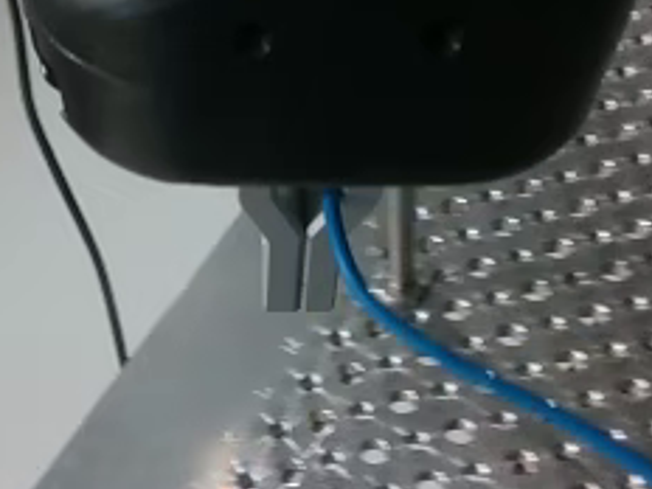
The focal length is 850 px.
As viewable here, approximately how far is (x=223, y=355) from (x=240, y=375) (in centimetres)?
1.0

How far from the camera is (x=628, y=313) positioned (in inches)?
11.85

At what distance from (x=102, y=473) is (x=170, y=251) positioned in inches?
36.44

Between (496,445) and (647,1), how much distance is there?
0.213 metres

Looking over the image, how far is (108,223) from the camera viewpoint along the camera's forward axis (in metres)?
1.219

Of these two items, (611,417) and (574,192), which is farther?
(574,192)

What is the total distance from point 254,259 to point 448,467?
10.4 centimetres

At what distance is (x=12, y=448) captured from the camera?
1047 mm

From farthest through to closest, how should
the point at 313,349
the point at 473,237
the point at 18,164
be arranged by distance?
the point at 18,164
the point at 473,237
the point at 313,349

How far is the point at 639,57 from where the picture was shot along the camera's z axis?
14.33 inches

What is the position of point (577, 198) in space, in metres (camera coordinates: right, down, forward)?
(0.092, -0.017, 0.328)

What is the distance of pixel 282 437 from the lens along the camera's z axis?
0.937 feet

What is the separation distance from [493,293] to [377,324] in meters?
0.042

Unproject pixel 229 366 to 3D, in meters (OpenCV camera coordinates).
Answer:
(-0.034, 0.043, 0.301)

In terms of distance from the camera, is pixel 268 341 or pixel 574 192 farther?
pixel 574 192

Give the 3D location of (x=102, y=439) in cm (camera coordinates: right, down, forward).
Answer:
(-7.7, 6.8, 28.9)

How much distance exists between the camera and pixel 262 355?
302 mm

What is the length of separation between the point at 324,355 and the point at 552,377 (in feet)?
0.246

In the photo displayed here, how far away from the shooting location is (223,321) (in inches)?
12.24

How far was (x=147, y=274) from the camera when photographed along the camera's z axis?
3.841 ft

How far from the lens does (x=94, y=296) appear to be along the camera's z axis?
1.151m

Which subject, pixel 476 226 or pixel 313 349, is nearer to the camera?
pixel 313 349

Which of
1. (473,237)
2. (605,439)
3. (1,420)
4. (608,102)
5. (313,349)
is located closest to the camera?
(605,439)
